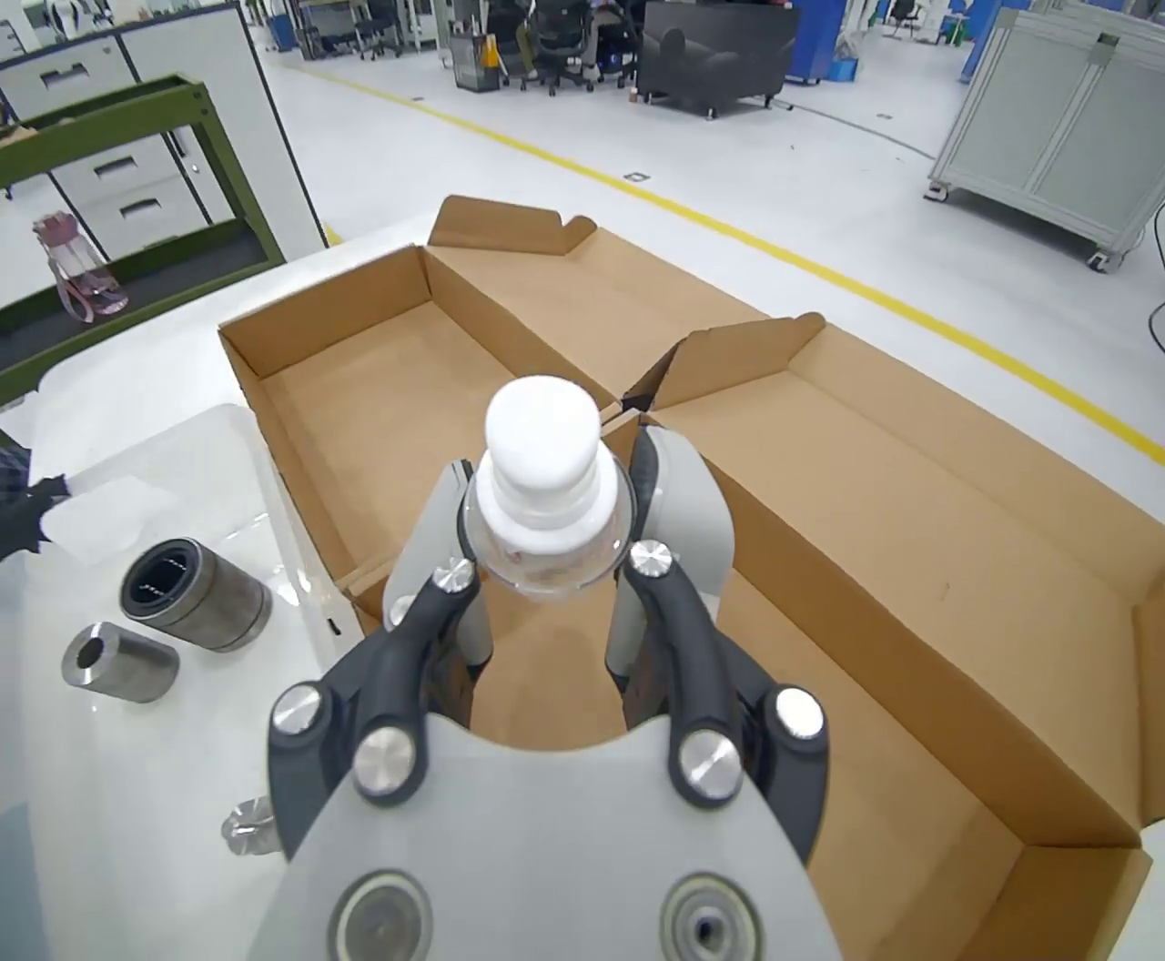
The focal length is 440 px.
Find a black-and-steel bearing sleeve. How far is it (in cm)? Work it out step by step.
Pixel: (197, 591)
Edges: (178, 639), (214, 553)
Size in pixels = sqrt((214 - 178)**2 + (639 - 553)**2) = 93 px
Actual size ~ 5.5 cm
Depth = focal length * actual size / size in pixels = 440 * 5.5 / 93 = 26.0 cm
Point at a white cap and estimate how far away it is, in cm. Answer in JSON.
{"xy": [541, 475], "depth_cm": 7.3}
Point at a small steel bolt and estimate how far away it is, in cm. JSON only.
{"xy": [245, 827], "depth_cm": 19.3}
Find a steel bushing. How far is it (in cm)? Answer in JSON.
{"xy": [117, 662], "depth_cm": 23.7}
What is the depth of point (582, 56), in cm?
342.7
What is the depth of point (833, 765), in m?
0.227
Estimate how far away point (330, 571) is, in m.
0.246
